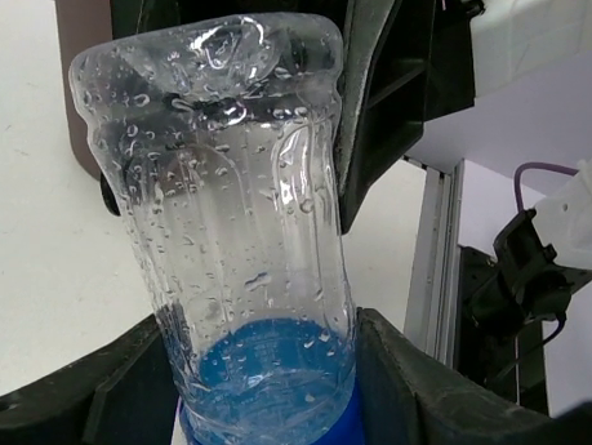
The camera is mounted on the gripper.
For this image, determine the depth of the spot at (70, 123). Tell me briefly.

It's about 50.6 centimeters away.

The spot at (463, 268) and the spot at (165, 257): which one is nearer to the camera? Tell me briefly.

Pretty sure it's the spot at (165, 257).

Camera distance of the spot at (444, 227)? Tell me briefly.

Around 66.6 centimeters.

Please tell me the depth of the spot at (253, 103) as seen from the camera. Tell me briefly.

The camera is 10.0 centimeters from the spot at (253, 103).

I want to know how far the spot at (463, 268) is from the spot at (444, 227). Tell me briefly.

They're about 7.7 centimeters apart.

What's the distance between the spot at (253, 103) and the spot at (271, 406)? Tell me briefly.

Around 6.8 centimeters.

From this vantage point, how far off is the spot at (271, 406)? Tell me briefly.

11.6 centimeters.

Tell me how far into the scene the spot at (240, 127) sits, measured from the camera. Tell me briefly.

10.5 centimeters or so.

